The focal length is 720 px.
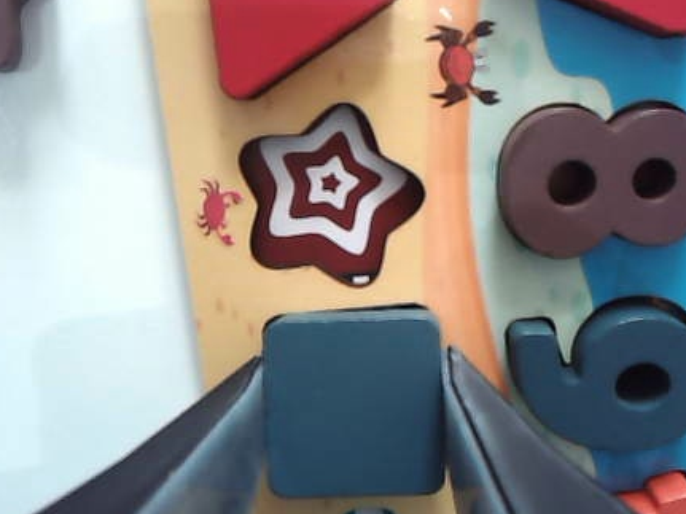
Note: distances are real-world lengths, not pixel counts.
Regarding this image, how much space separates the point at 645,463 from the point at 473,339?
47 mm

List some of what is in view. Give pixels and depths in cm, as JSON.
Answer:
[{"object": "cube", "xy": [354, 404], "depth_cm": 11.8}, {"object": "star-patterned cut-out", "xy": [328, 191], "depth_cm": 14.6}]

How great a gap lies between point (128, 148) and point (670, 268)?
0.11m

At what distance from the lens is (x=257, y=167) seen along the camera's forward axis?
145 mm

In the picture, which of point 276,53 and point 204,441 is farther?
point 276,53

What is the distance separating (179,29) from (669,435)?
0.406ft

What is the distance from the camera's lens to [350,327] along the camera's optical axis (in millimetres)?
118

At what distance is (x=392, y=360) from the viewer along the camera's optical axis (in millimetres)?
118

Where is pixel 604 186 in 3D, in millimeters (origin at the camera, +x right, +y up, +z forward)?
(49, 13, 131)

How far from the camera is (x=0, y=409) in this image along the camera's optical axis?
15.0 centimetres

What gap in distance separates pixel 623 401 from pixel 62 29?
0.424ft

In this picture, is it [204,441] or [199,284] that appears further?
[199,284]

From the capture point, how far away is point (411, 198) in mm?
144

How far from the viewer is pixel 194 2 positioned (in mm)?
134

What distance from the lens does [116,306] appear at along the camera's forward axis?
14.7cm

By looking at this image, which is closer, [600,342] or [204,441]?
[204,441]

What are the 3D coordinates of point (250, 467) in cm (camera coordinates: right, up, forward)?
(-1.4, -3.2, 11.1)

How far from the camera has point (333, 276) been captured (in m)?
0.15
